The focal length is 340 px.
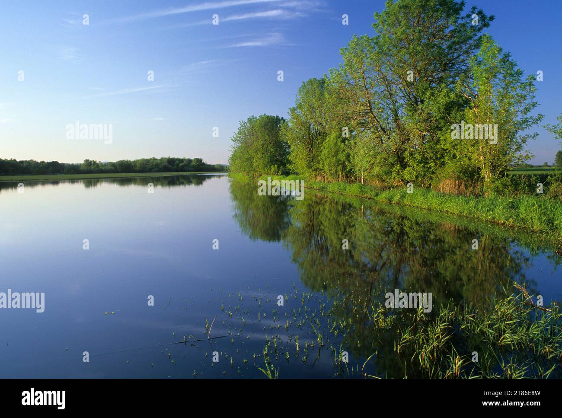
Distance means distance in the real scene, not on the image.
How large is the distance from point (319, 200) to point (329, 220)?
39.7 feet

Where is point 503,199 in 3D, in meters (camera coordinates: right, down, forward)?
(12.60, -0.54, 19.11)

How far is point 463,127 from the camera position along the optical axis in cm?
2311

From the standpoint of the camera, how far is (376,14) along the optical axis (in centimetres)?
3064

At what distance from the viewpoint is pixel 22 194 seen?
1687 inches

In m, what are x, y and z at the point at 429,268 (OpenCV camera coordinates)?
(4.87, 1.94, 11.02)

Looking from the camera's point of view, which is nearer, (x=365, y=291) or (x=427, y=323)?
(x=427, y=323)

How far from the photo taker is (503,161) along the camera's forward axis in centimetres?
2109

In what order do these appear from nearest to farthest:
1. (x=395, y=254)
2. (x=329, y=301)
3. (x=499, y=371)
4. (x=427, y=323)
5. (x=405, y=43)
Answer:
1. (x=499, y=371)
2. (x=427, y=323)
3. (x=329, y=301)
4. (x=395, y=254)
5. (x=405, y=43)

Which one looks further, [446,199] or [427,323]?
[446,199]

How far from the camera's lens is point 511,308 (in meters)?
7.34

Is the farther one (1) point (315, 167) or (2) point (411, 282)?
(1) point (315, 167)

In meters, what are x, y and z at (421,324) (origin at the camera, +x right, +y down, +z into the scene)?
(2.92, 2.40, 7.02)

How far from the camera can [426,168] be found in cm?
2788

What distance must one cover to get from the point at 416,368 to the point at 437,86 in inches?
1094

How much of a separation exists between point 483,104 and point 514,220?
27.7 feet

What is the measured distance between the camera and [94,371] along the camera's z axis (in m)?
5.66

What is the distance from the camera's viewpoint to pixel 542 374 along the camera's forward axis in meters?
5.17

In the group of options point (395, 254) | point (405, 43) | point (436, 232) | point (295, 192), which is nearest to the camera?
point (395, 254)

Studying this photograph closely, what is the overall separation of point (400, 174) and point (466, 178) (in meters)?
6.20

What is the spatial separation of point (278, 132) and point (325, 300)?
69.5m

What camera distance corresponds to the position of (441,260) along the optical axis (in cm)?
1184
